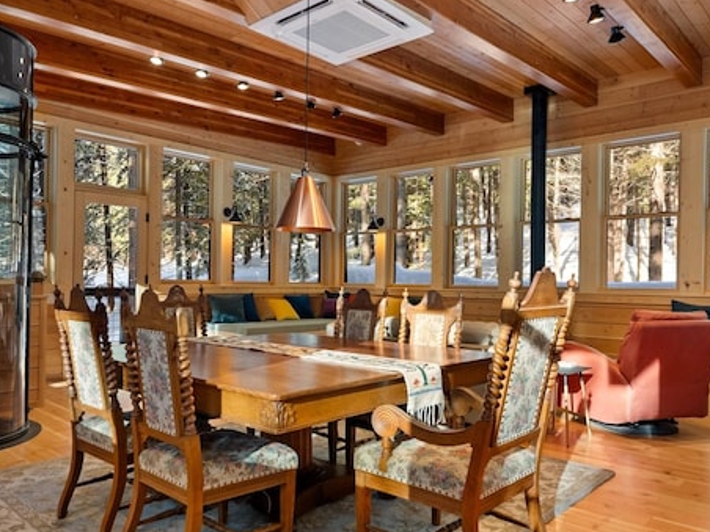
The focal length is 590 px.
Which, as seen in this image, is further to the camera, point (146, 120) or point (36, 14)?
point (146, 120)

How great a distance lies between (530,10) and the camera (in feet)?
15.1

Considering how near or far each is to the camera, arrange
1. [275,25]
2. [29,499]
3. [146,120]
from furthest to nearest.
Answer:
[146,120] > [275,25] > [29,499]

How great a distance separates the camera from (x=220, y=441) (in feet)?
7.44

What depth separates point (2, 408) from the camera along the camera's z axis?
3658 millimetres

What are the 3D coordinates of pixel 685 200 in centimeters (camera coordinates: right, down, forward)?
(315, -63, 592)

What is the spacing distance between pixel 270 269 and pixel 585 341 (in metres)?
4.04

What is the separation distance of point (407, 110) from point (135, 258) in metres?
3.62

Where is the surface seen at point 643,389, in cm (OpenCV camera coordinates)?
(193, 84, 410)

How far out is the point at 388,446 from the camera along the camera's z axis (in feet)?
6.96

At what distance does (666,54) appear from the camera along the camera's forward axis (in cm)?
502

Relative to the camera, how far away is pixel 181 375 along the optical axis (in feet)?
6.38

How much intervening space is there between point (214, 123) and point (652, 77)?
15.7 feet

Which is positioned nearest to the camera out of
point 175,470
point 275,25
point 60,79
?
point 175,470

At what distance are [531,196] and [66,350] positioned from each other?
5129 millimetres

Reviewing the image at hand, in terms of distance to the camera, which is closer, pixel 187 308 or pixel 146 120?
pixel 187 308

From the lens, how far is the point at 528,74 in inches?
211

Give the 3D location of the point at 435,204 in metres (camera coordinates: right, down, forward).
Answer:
(1.03, -0.78, 7.72)

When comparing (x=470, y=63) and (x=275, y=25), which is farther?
(x=470, y=63)

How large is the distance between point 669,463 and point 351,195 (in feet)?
19.5

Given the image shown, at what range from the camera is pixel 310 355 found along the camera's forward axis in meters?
2.87

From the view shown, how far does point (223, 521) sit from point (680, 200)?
212 inches

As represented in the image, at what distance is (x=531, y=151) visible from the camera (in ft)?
21.6
